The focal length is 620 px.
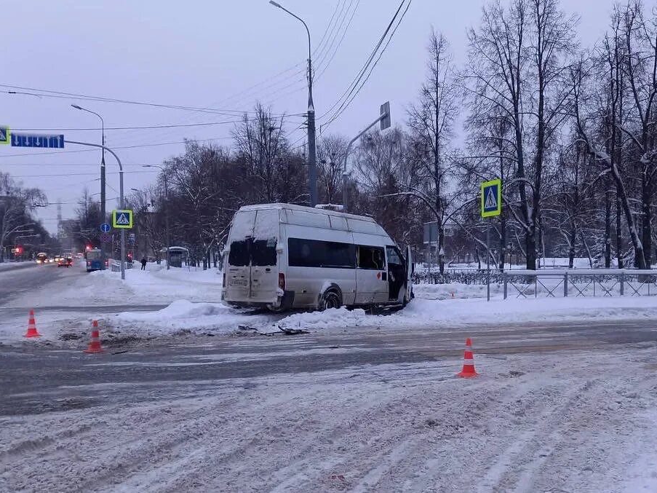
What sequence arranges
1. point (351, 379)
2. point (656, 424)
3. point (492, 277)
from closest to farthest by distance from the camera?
point (656, 424), point (351, 379), point (492, 277)

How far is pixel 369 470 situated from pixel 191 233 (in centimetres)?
5101

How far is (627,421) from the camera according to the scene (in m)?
6.49

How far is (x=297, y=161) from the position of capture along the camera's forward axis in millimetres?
43463

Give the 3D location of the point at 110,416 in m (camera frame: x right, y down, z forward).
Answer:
(-2.31, 1.80, 6.61)

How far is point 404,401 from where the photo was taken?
7.28 metres

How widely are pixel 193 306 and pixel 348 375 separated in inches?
373

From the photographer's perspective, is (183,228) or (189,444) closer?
(189,444)

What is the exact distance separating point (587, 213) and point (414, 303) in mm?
23486

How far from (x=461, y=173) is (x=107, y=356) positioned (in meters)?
28.3

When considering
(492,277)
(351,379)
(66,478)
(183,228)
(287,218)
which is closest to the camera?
(66,478)

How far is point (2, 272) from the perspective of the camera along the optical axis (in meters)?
54.4

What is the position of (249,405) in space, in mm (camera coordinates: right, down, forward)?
(-906, 1821, 7088)

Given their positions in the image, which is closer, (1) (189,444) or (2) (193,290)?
(1) (189,444)

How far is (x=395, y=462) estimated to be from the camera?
5243mm

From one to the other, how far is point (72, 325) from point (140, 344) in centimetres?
380

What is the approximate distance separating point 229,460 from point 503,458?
2.35 m

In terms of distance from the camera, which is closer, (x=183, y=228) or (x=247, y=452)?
(x=247, y=452)

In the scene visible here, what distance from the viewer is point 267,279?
15.4 m

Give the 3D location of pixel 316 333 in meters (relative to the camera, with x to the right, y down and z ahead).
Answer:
(-0.26, 1.99, 14.13)

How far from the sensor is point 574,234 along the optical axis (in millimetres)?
51653

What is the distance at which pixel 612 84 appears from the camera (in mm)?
29690

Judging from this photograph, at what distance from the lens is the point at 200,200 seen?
4939cm
